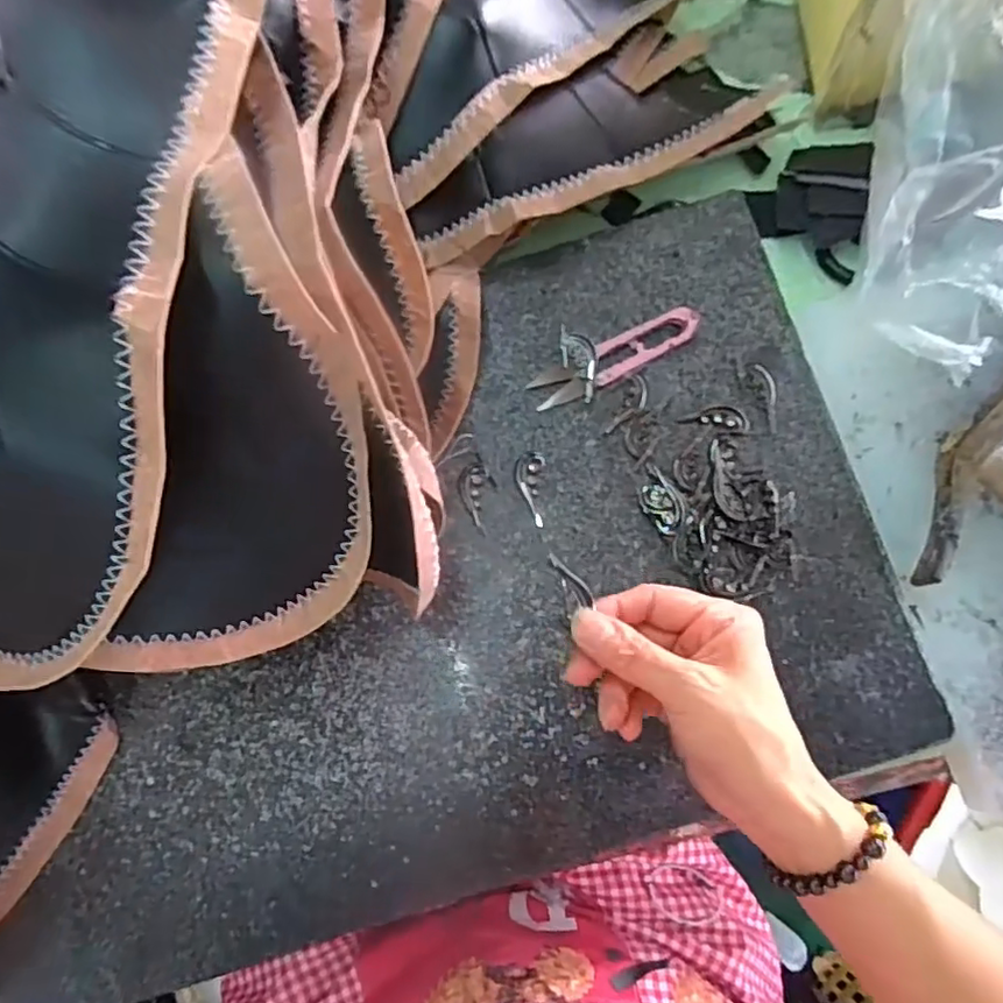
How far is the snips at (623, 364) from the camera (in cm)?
39.5
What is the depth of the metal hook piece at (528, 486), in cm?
38.9
